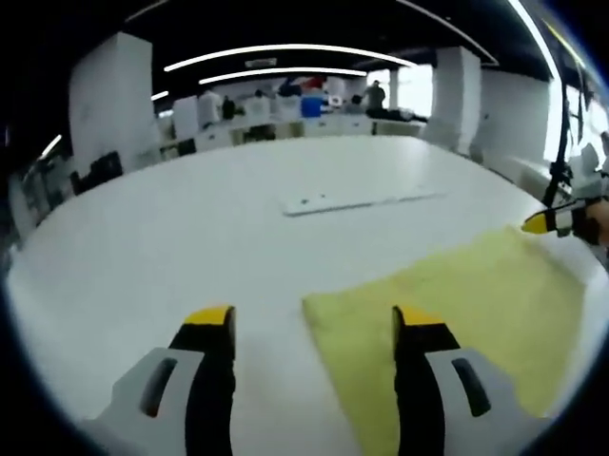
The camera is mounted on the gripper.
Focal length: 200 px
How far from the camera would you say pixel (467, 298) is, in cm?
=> roughly 13.7 cm
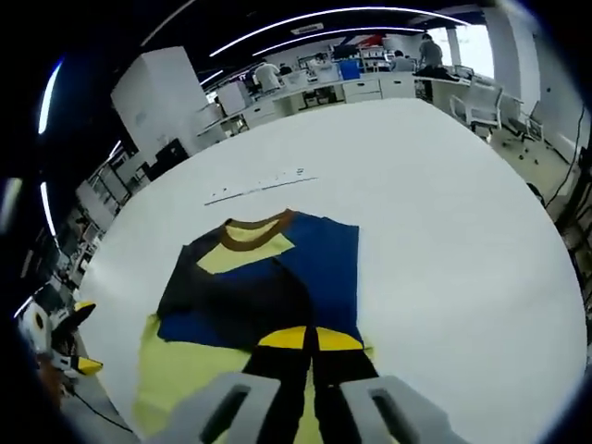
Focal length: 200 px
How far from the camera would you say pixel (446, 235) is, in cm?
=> roughly 19.6 cm
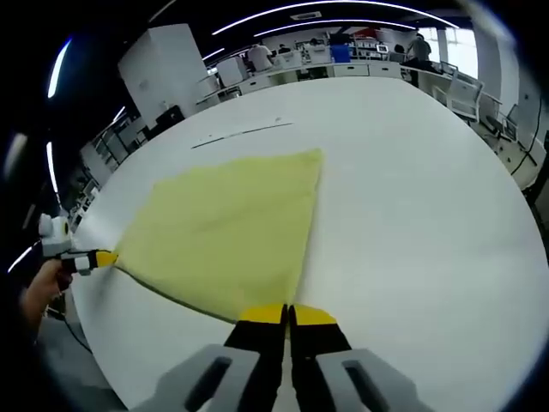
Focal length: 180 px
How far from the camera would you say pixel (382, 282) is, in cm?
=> roughly 11.5 cm
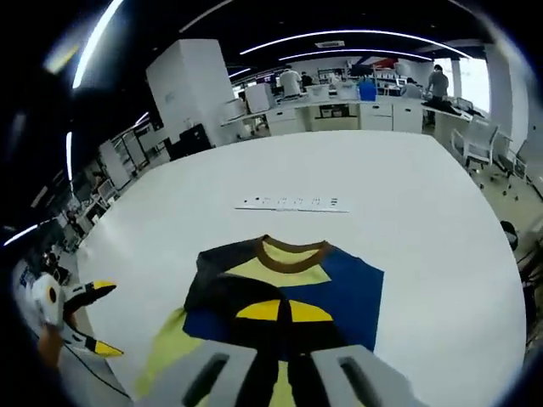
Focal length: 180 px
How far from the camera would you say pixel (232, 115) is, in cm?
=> roughly 230.4 cm
